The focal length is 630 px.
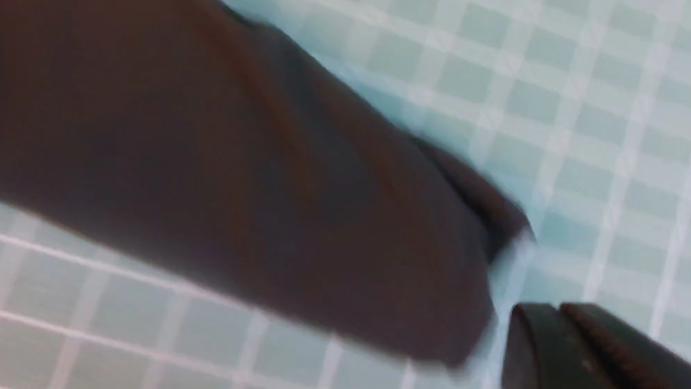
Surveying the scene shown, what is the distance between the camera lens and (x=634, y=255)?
359 mm

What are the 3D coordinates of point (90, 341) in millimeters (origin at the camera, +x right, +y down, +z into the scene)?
(-125, 72, 309)

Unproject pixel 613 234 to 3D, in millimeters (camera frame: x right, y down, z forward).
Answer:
(149, 22, 358)

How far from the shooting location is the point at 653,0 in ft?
1.24

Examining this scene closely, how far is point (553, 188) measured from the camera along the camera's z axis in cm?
35.6

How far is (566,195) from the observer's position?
1.170ft

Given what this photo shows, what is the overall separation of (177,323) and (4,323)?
0.08 metres

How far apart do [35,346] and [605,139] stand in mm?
321

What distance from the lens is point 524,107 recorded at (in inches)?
14.12

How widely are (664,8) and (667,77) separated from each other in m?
0.04

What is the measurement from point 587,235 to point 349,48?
0.17 meters

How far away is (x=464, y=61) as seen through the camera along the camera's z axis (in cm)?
35.6

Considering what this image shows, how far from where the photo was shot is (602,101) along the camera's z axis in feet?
1.20

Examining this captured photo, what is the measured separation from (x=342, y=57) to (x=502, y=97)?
0.305 ft

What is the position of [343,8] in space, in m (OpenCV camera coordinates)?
(-0.001, -0.104, 0.349)

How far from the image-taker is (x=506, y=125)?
0.36 metres

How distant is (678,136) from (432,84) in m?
0.15

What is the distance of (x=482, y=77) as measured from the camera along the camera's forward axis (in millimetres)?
357
